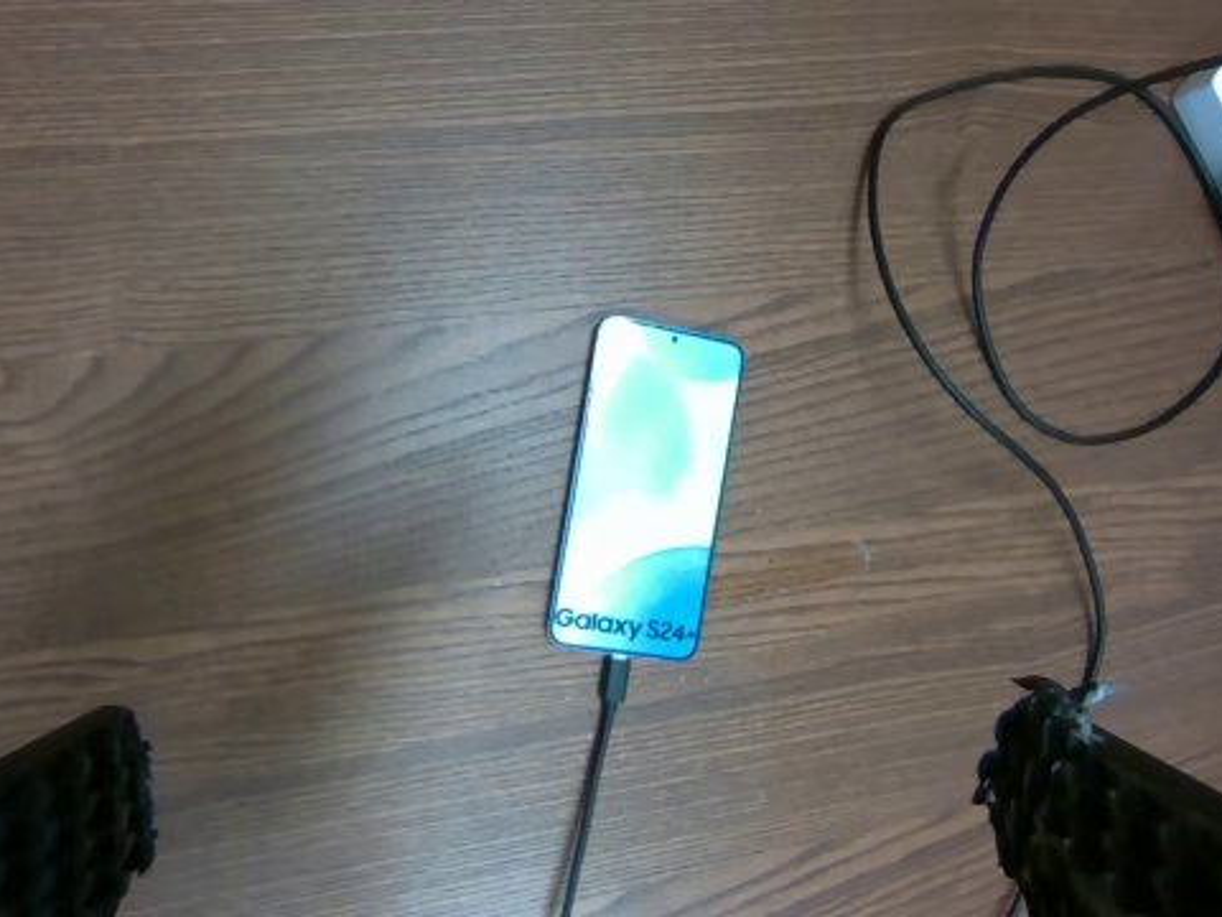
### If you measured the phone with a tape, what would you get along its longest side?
15.7 cm

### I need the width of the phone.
7.6 cm

